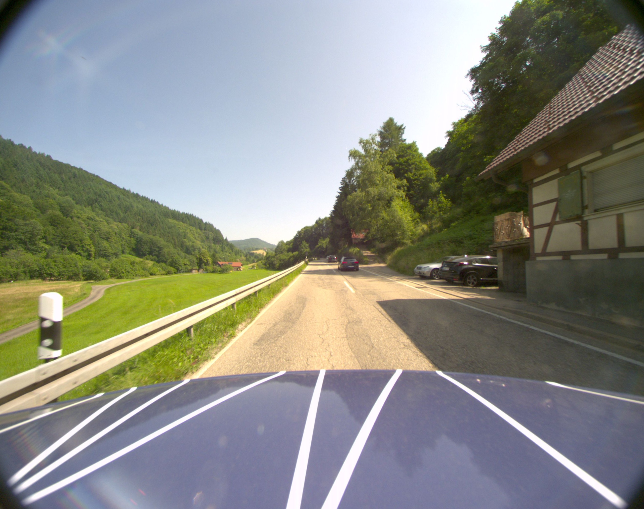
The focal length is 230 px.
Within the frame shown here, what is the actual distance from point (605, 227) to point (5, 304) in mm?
83757

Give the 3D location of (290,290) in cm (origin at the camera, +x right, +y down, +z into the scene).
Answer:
(-164, 168, 1136)

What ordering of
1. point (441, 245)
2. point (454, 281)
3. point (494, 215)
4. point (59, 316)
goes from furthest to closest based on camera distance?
point (59, 316) > point (494, 215) > point (441, 245) > point (454, 281)

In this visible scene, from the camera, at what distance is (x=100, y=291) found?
227 feet

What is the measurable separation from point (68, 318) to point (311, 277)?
48095 mm

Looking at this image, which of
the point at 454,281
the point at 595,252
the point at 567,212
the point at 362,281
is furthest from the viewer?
the point at 362,281

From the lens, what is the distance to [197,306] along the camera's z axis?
4266 centimetres

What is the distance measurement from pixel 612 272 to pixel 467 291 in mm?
6394

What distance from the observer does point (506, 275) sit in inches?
383

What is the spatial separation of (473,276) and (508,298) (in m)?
1.54

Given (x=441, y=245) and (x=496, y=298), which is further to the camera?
(x=441, y=245)

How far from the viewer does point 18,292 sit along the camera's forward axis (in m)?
61.5

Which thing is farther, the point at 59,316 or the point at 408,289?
the point at 59,316

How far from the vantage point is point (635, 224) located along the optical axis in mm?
4211

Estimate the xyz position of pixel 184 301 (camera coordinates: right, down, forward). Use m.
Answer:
(-30.81, 9.89, 50.37)

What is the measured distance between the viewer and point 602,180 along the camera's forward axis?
4780mm

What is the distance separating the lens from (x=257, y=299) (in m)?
7.58

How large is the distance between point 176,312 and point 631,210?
46.1m

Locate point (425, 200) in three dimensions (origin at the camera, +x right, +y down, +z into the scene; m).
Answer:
(23.61, -13.07, 52.43)

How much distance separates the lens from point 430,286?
12083mm

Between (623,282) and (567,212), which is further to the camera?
(567,212)

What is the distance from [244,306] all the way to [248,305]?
0.52 meters

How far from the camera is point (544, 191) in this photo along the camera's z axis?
19.8 ft
